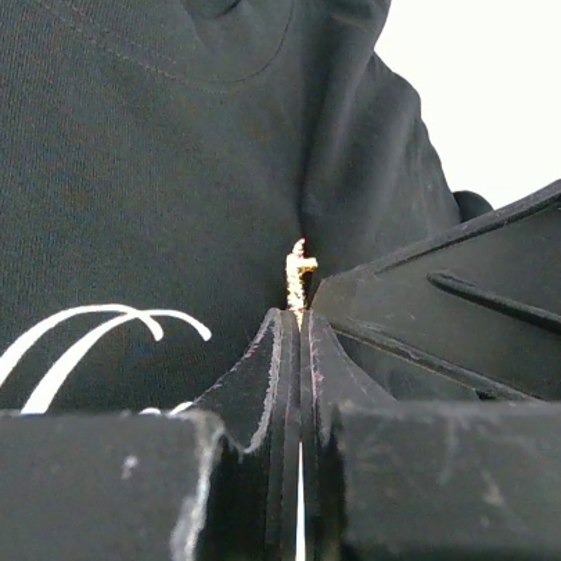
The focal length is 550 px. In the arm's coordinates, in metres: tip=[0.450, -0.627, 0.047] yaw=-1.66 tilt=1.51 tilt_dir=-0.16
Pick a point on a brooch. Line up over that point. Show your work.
Brooch: pixel (298, 269)
Going straight down, the gripper lands at: (298, 324)
Gap right in the picture ≈ 0.008 m
Gap up in the picture ≈ 0.025 m
Picture right, in the arm's axes = (cos(yaw), sin(yaw)) = (cos(-1.66), sin(-1.66)) = (-0.089, -0.996)
Picture up, in the arm's axes = (-sin(yaw), cos(yaw)) = (0.996, -0.089)
Move = gap right * picture right + gap up * picture up = 0.008 * (-0.089, -0.996) + 0.025 * (0.996, -0.089) = (0.024, -0.010) m
Target = tip + move = (0.450, -0.627) + (0.024, -0.010) = (0.474, -0.637) m
Length of the move = sqrt(0.024^2 + (-0.010)^2) = 0.026 m
Already lined up (within 0.02 m)? 0.026 >= 0.02, so no
